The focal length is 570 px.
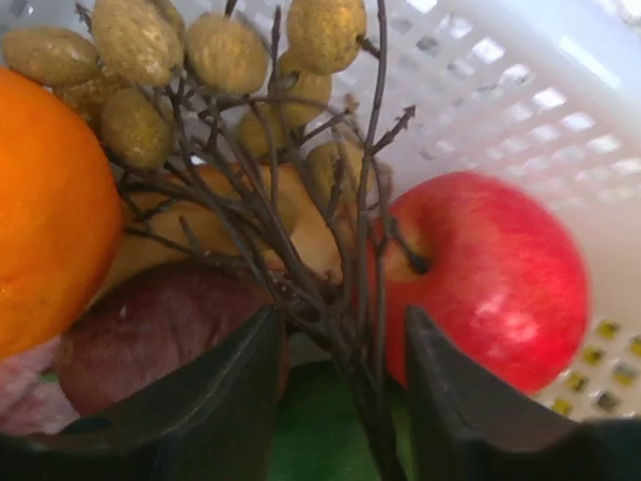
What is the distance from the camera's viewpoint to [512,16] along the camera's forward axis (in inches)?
4.88

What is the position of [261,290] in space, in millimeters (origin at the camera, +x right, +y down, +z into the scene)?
(-15, 13, 154)

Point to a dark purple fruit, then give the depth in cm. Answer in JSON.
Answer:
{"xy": [146, 334], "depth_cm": 14.7}

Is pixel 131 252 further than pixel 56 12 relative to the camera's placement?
No

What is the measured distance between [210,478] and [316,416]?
89 millimetres

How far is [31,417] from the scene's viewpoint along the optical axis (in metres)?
0.194

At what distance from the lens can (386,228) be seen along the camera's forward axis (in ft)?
0.585

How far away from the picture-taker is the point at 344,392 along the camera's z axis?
7.24 inches

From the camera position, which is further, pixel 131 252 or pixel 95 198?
pixel 131 252

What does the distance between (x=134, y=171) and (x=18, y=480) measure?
12.4cm

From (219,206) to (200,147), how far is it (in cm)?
2.0

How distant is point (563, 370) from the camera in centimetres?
17.8

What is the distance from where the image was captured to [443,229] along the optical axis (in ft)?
0.562

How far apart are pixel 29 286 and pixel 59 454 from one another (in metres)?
0.085

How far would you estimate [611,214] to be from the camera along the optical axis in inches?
6.79

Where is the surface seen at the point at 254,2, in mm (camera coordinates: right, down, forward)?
(-17, -63, 153)

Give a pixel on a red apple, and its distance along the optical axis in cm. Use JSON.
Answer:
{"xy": [501, 274], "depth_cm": 16.0}

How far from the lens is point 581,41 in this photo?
0.125 metres

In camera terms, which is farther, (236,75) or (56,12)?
(56,12)

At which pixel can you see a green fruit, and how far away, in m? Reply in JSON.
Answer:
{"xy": [321, 474], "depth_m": 0.172}
